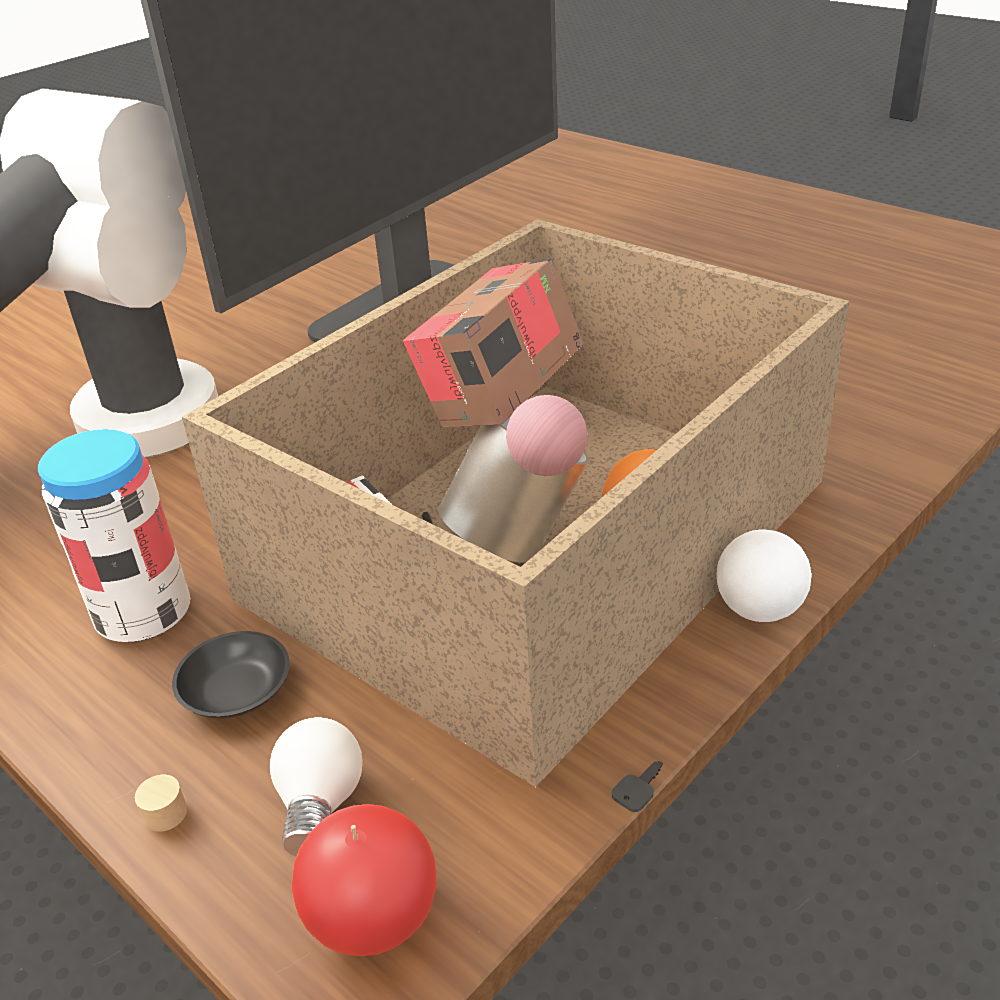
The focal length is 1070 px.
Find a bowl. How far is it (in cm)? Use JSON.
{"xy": [231, 674], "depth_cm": 77.0}
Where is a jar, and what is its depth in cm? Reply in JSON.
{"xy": [114, 534], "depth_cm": 74.3}
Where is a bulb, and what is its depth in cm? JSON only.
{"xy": [313, 774], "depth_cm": 64.0}
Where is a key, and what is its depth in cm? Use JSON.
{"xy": [636, 789], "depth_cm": 67.2}
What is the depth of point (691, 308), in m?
0.901
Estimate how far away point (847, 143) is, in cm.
342.3
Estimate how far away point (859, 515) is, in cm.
88.0
